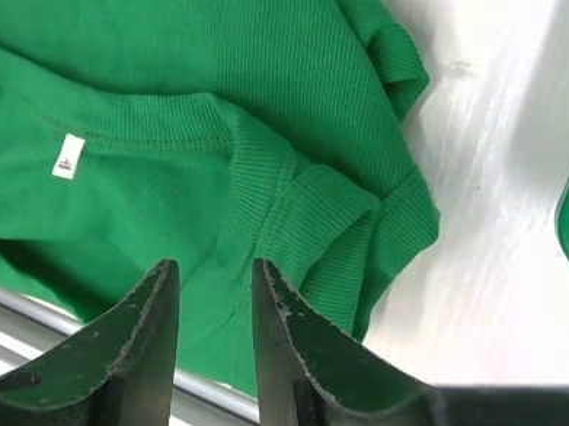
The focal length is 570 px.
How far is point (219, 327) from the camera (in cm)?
24.2
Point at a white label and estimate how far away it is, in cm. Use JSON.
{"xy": [64, 167], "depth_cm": 23.7}
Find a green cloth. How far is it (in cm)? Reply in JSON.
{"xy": [165, 12], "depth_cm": 22.9}
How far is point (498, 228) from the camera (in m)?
0.22
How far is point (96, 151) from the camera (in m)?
0.24
